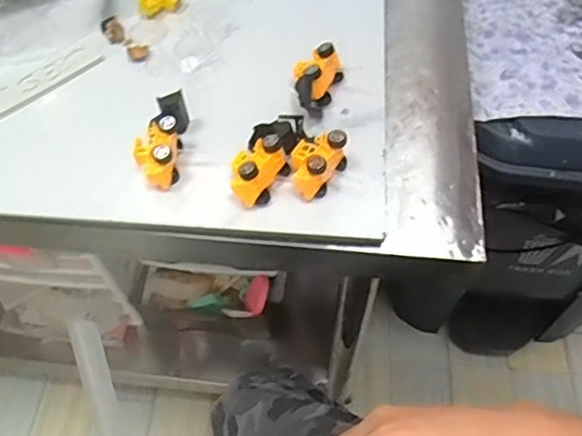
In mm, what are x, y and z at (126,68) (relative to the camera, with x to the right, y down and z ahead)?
(-158, -144, 540)

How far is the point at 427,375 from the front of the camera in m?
1.183

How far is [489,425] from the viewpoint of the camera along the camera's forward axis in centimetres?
34.4

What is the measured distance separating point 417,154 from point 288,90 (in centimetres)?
12.8

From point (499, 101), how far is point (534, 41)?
0.110 metres

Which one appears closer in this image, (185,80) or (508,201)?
(185,80)

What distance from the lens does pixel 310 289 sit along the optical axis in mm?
1081

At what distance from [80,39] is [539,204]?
56.1 centimetres

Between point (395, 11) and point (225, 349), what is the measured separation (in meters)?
0.646

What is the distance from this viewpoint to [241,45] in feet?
1.816

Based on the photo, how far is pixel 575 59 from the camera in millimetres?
702

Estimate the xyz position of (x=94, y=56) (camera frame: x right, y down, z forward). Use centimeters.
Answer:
(-19.1, -15.7, 54.3)

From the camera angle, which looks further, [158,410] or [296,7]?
[158,410]

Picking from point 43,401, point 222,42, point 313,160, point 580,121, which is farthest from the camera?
point 43,401

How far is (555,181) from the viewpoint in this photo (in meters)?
0.671

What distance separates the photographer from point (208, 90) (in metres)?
0.523

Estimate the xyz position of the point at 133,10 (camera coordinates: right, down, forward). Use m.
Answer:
(-0.164, -0.216, 0.584)

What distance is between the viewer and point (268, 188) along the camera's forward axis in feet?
1.492

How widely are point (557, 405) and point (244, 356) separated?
2.052 feet

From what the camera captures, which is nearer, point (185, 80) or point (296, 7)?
point (185, 80)

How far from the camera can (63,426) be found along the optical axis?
3.596 ft

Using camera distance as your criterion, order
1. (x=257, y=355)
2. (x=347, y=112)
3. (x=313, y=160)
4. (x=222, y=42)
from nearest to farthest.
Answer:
(x=313, y=160) < (x=347, y=112) < (x=222, y=42) < (x=257, y=355)

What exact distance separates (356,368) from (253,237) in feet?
2.637
